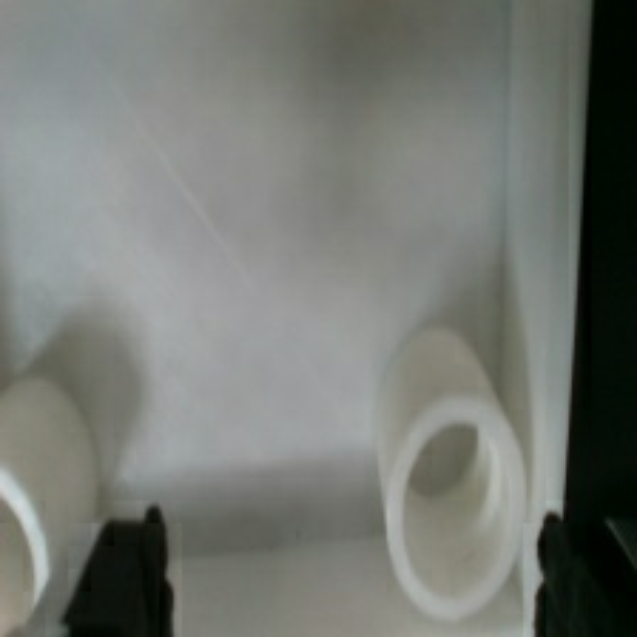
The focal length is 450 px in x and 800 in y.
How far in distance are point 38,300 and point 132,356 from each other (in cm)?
2.6

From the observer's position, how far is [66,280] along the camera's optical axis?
0.399 ft

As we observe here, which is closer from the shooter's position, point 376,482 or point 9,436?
point 9,436

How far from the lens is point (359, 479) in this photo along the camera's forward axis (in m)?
0.132

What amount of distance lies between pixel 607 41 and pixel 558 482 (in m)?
0.064

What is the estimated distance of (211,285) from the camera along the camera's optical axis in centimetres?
12.2

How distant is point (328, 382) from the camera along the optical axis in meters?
0.127

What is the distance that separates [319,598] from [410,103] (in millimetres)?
77

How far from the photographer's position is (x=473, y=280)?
122 mm

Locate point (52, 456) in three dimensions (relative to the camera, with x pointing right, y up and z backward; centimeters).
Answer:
(-6.9, -2.1, -11.6)

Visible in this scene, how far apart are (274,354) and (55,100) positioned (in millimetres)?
66

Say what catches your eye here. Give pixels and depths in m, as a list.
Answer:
- white panel (285, 257): 0.121 m

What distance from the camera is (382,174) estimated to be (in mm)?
117

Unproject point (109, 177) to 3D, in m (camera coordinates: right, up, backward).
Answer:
(-0.055, 0.020, -0.117)

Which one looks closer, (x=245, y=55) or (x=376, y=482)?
(x=245, y=55)

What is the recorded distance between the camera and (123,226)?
119 mm

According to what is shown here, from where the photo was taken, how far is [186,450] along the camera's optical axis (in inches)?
5.14
